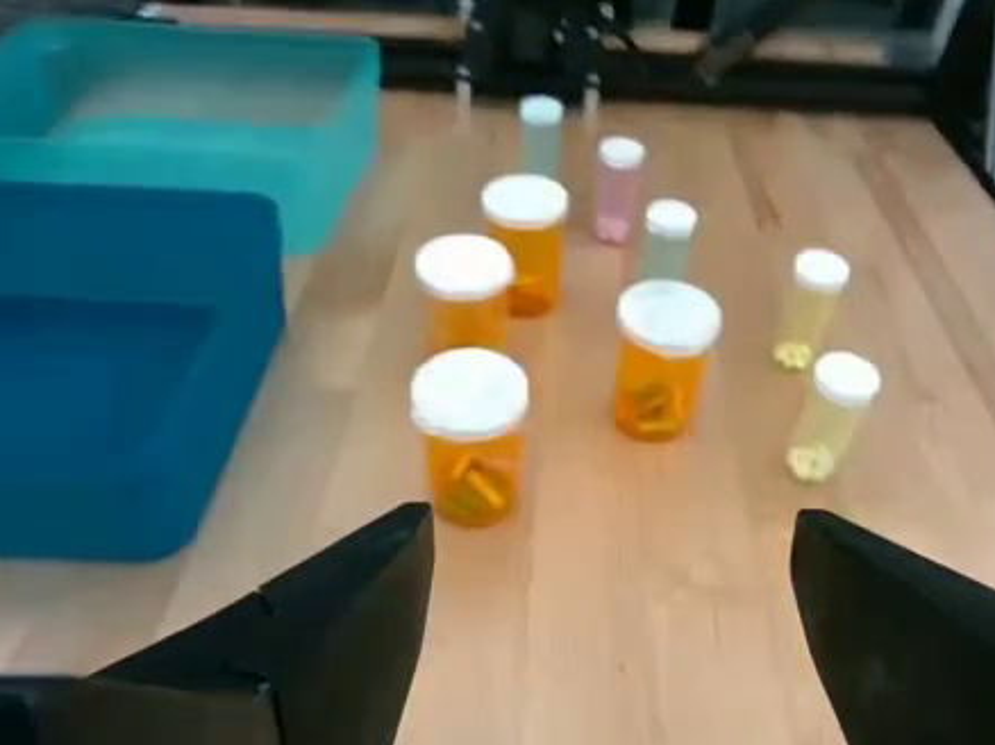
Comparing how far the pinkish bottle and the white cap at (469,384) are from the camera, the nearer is the white cap.
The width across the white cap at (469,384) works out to 45 millimeters.
